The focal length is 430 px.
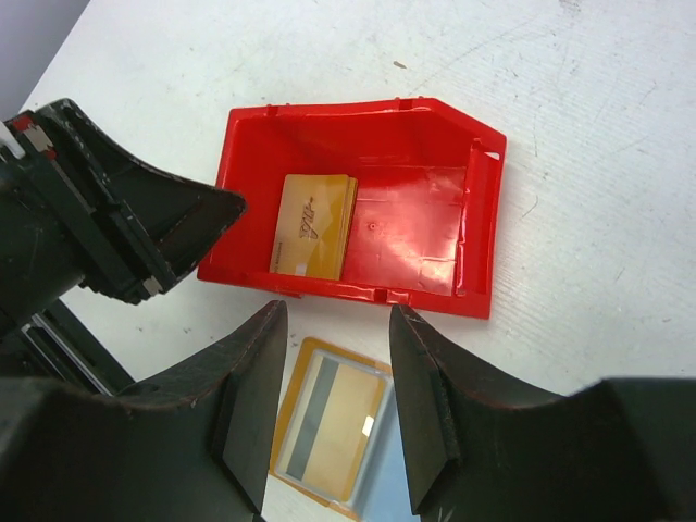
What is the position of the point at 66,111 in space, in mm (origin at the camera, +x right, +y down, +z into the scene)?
(-121, -64, 183)

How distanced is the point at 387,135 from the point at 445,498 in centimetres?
23.5

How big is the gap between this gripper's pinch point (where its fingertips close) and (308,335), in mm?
182

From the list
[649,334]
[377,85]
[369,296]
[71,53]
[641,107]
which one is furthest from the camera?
[71,53]

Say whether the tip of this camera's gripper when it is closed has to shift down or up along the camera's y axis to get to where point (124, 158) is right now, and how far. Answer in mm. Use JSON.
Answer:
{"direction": "up", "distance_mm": 68}

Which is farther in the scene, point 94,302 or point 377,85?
point 94,302

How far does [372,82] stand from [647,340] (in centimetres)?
26.9

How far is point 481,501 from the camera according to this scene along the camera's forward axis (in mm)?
62

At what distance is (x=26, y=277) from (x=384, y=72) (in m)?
0.286

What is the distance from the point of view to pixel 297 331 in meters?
0.329

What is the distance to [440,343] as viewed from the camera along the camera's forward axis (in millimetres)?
103

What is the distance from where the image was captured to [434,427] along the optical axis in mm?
80

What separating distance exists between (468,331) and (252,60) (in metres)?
0.307

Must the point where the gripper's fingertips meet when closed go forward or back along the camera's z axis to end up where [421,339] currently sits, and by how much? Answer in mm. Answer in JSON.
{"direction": "back", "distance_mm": 44}

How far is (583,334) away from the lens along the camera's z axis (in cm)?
26.6

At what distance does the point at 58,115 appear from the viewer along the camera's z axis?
7.11 inches

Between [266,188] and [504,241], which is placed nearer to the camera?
[504,241]

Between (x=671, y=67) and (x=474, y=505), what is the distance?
33.3 cm

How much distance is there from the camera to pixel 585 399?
3.8 centimetres

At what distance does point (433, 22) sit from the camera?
0.342 metres

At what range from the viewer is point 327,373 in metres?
0.309

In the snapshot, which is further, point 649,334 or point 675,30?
point 675,30

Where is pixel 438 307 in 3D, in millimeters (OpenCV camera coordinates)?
(53, 27, 244)

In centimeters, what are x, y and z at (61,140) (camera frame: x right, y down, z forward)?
(-12.5, -5.2, 18.6)

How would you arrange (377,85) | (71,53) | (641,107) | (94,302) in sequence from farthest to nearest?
(71,53) > (94,302) > (377,85) > (641,107)

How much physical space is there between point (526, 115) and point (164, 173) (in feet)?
0.804

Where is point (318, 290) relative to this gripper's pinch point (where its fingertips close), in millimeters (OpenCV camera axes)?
(-13, -1, 99)
